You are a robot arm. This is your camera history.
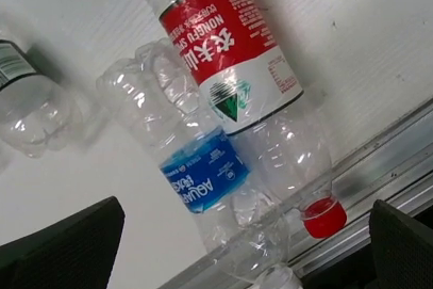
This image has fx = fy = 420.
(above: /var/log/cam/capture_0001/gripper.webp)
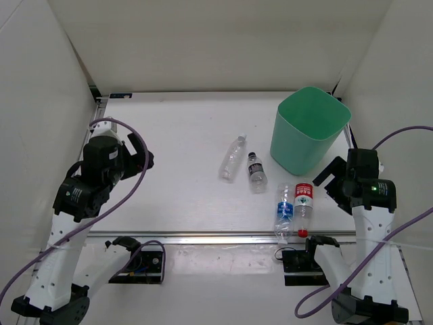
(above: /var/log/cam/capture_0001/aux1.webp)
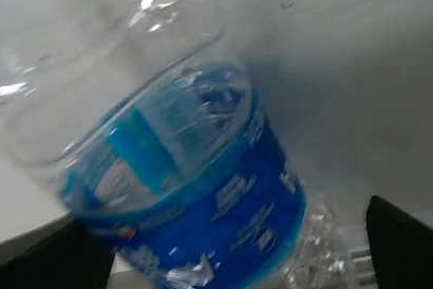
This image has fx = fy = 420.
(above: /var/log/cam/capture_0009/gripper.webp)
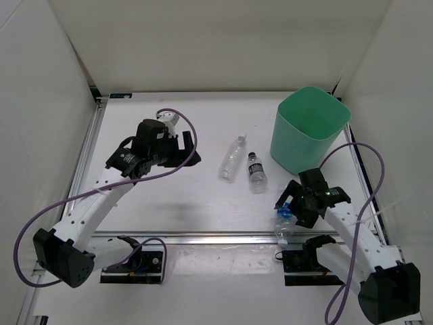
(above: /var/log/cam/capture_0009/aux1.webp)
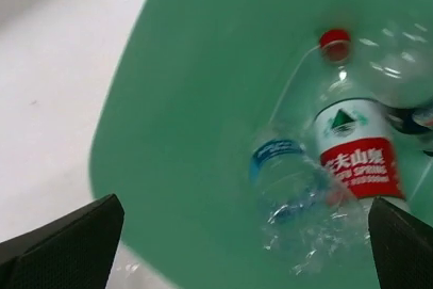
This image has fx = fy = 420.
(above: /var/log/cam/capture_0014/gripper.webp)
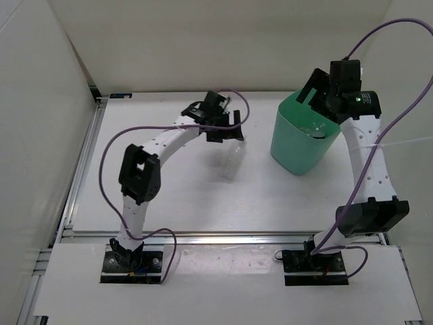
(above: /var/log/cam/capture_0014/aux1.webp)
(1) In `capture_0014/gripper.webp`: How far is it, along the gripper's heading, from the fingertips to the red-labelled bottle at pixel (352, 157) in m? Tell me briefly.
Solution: I'd say 0.125 metres.
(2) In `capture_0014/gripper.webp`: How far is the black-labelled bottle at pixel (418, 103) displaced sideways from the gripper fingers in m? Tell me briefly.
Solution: Looks like 0.122 metres right.
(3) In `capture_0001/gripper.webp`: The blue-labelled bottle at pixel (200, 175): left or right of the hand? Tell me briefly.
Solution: Easy: left.
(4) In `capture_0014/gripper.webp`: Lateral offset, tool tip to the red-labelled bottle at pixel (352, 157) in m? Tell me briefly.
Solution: 0.076 metres right.
